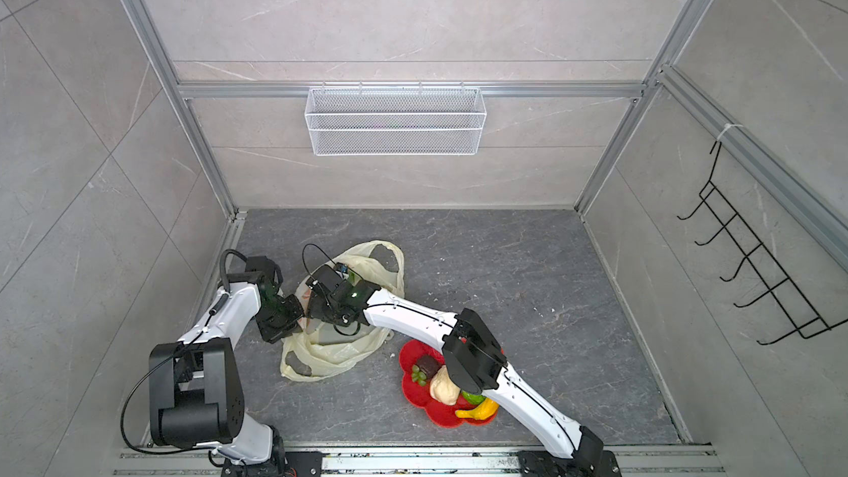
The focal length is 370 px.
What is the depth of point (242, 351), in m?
0.93
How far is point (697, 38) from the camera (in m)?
0.82
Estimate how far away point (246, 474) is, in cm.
68.7
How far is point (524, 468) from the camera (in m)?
0.75
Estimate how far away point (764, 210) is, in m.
0.68
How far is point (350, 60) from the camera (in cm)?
89.0
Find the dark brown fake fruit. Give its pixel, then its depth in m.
(429, 364), 0.840 m
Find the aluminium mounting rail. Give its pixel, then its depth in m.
(137, 470), 0.765 m
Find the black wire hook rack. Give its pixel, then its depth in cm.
(804, 322), 59.7 cm
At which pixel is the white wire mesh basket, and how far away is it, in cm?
(336, 126), 95.2 cm
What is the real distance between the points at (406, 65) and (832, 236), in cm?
82.4
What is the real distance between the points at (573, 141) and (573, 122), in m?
0.06
